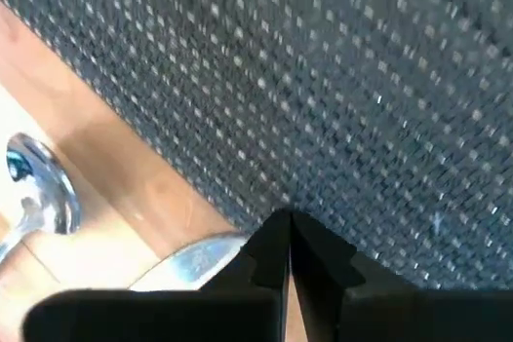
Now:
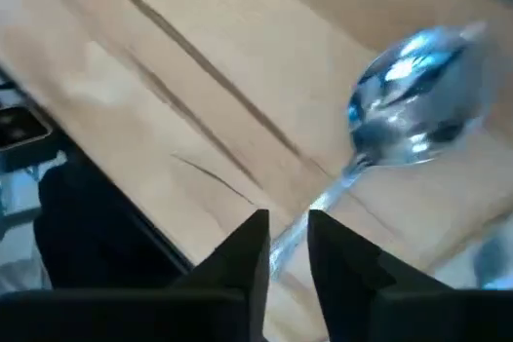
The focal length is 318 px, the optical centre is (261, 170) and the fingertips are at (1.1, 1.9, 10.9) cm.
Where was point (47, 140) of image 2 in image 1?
out of view
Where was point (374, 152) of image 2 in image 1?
[35, 216]
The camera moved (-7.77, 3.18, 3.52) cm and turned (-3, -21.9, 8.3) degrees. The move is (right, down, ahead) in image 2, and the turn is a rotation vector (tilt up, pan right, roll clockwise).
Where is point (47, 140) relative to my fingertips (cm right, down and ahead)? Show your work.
Same point in image 1: out of view, so can't triangulate
Estimated depth ≈ 25.0 cm
Right of the camera ≈ -17.0 cm
Down from the camera ≈ -2.4 cm
Offset = (right, down, depth) − fingertips = (-17.0, -2.4, 25.0) − (1.1, 1.9, 10.9) = (-18.1, -4.3, 14.1) cm
If I closed now, would that point be between the fingertips? no
